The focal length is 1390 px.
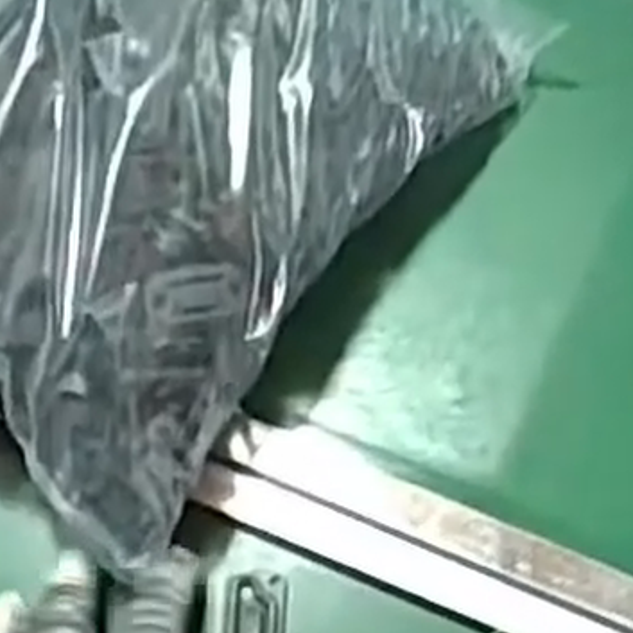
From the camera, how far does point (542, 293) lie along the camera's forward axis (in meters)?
0.587

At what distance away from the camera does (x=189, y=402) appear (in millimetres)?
519

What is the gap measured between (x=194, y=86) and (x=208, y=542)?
0.177 metres

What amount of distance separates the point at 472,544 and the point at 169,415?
12.9cm

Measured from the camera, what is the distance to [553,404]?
0.565 meters

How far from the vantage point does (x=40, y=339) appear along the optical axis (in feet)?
1.632

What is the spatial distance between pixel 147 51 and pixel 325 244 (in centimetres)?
9.8

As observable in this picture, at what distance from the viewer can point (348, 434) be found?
0.569 meters

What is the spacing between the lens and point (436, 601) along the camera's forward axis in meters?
0.533

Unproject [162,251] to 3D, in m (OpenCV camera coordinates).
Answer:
(-0.056, -0.023, 0.523)

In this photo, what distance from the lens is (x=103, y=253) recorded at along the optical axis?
0.519 meters

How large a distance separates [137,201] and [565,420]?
0.192 meters

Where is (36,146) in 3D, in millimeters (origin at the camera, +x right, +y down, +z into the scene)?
(-100, -60, 514)

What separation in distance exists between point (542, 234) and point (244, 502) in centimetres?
17.3

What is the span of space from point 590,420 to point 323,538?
0.393 feet

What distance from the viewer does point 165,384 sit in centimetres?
51.4

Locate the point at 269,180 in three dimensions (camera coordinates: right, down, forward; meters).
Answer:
(-0.017, -0.051, 0.531)

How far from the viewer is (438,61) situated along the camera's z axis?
1.902 ft
